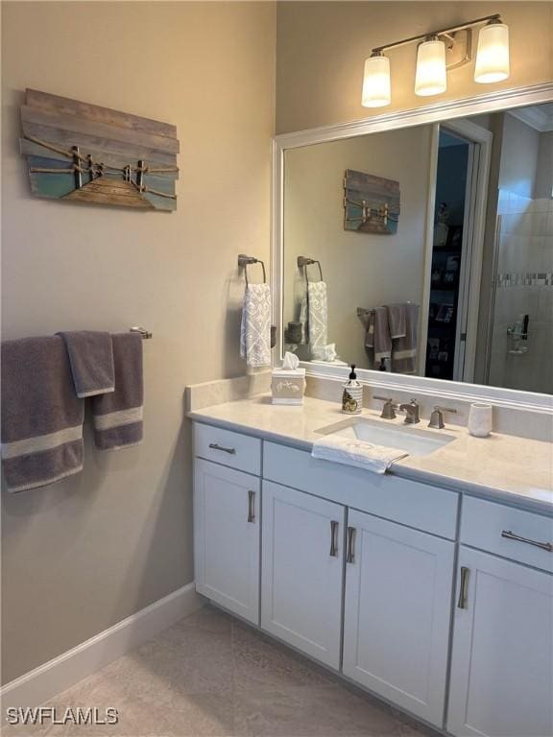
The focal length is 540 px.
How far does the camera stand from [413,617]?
160 centimetres

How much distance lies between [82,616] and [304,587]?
79 cm

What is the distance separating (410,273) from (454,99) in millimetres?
617

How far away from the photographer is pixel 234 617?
2.26 meters

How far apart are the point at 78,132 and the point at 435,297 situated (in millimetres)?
1344

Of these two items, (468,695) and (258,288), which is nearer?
(468,695)

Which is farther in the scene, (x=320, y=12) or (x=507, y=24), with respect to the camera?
(x=320, y=12)

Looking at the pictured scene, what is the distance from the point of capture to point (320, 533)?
1.80 m

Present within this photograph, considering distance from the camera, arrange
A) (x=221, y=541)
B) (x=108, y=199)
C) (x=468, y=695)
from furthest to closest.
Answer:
1. (x=221, y=541)
2. (x=108, y=199)
3. (x=468, y=695)

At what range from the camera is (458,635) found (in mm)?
1508

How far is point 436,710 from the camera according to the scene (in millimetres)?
1581

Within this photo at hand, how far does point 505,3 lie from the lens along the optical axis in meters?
1.71

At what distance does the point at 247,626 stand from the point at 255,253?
157 cm

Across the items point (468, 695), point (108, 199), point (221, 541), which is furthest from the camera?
point (221, 541)

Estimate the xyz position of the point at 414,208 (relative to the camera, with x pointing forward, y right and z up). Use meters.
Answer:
(2.05, 0.52, 0.60)

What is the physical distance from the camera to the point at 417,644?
1599 millimetres

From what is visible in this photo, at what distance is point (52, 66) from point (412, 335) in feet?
4.95

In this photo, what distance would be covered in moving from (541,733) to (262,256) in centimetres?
192

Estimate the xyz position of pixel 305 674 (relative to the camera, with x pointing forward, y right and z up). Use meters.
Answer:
(1.98, 0.11, -1.12)

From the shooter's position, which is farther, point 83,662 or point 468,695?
point 83,662

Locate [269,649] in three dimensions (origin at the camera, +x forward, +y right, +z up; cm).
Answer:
(211, -3, -109)

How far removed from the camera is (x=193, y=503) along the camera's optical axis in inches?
88.2

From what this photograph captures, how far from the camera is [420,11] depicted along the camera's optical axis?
1905mm
